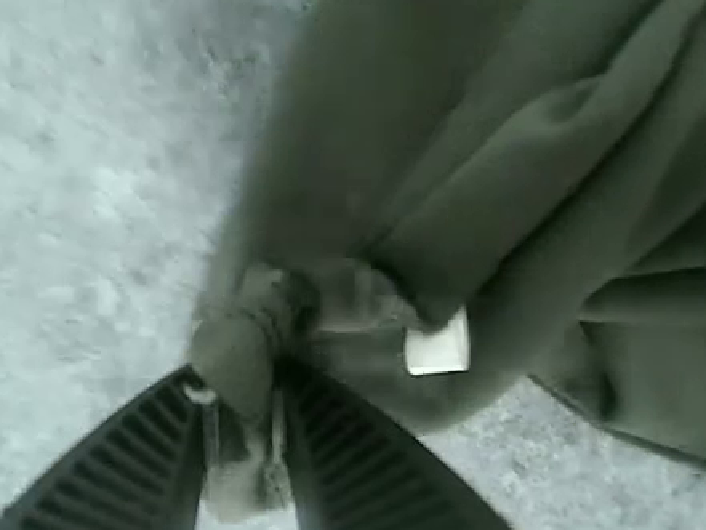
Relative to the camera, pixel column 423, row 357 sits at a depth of 14.4 cm.
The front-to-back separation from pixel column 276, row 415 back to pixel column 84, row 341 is 6.5 cm.
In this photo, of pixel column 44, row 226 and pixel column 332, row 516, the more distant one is pixel column 44, row 226.
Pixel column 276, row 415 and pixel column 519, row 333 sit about 5.1 cm from each other.
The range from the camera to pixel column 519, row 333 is 14.2 cm.
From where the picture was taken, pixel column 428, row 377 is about 14.9 cm away.
